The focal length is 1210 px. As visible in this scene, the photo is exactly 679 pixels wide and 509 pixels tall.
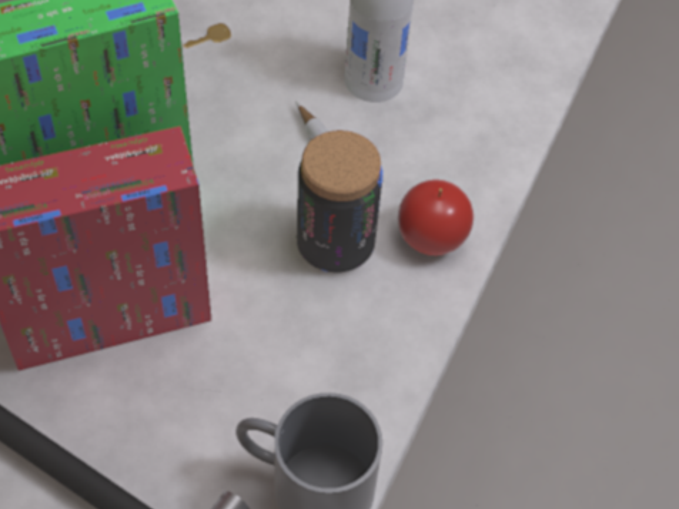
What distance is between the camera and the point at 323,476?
3.252 ft

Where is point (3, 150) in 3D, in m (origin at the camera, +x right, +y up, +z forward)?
(-0.258, 0.080, 0.931)

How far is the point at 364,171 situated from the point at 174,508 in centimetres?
31.6

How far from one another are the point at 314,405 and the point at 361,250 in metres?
0.189

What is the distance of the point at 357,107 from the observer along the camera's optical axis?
3.991 feet

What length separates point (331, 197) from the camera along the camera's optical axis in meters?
1.008

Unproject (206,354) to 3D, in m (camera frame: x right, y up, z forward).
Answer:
(-0.116, -0.087, 1.054)

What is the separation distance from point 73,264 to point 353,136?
26.2 cm

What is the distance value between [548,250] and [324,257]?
47.87 inches

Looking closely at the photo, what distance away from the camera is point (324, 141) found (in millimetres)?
1029

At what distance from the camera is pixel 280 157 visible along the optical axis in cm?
117.7

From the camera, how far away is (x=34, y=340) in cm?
100.5

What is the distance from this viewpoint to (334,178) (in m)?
1.007

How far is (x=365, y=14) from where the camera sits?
1.124 meters

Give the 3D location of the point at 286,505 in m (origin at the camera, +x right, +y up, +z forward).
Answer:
(-0.042, -0.197, 0.947)

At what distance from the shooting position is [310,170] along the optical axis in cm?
101.1
